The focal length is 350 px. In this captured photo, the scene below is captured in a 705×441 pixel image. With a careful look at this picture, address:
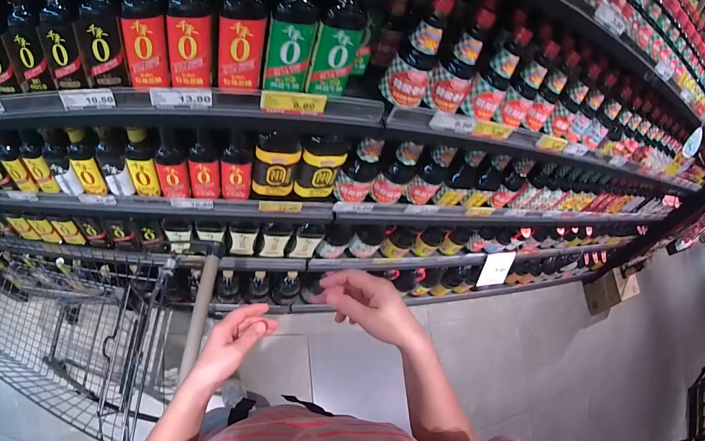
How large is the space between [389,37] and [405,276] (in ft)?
3.074

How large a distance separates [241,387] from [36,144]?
1.116 metres

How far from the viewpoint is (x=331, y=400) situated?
4.139ft

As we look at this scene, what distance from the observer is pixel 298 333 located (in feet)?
4.565

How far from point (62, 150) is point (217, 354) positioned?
1.573 ft

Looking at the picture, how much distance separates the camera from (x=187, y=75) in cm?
40.6

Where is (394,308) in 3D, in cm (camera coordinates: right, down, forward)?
(5.2, 10.7, 41.7)

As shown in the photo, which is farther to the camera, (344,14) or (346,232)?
(346,232)

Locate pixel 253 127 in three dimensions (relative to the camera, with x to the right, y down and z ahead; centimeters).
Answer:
(-16.4, -15.6, 55.6)

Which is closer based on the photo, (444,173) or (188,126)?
(188,126)

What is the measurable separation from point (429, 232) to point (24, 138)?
3.560ft

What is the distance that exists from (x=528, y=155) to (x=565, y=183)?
0.227 meters

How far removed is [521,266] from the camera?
152.6 cm

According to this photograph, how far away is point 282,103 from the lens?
473 mm

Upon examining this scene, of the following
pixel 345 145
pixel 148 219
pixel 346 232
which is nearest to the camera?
pixel 345 145

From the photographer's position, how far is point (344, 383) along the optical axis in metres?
1.313

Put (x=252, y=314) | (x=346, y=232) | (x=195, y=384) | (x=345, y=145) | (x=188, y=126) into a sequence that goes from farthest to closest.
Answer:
(x=346, y=232), (x=345, y=145), (x=188, y=126), (x=252, y=314), (x=195, y=384)

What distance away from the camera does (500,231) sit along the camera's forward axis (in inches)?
46.28

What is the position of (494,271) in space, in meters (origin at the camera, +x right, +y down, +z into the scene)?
(0.564, 0.204, 1.302)

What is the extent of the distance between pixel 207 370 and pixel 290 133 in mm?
397

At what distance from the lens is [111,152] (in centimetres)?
51.8

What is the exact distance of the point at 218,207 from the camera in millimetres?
691

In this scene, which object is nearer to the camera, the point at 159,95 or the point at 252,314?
the point at 159,95
